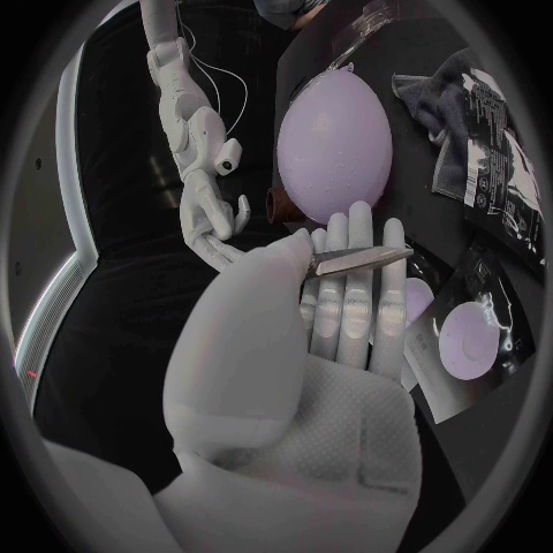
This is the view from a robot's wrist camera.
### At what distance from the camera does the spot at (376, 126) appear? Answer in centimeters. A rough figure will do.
11cm

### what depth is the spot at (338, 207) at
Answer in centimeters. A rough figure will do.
16cm

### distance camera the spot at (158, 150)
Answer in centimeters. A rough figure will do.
80cm

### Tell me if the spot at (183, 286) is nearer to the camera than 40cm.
no

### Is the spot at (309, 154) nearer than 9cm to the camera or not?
no

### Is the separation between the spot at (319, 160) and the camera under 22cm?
yes

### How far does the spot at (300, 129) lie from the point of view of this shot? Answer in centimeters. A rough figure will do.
13cm

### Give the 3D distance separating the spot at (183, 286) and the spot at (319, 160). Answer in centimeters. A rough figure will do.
87cm

